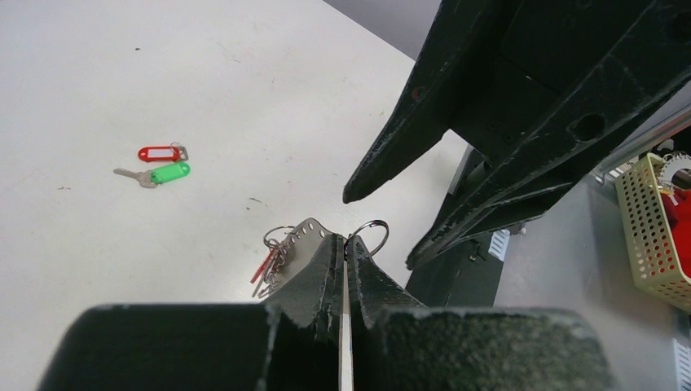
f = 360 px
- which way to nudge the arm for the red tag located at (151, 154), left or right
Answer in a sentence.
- To bring the tool in line with the red tag located at (151, 154), nudge it left.
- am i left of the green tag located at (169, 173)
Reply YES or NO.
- NO
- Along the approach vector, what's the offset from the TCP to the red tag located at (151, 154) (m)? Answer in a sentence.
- To be level with the red tag located at (151, 154), the gripper must still advance 0.251 m.
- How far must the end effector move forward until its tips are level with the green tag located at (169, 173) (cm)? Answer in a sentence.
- Along the tool axis, the green tag located at (169, 173) sits beyond the tool tip by 22.8 cm.
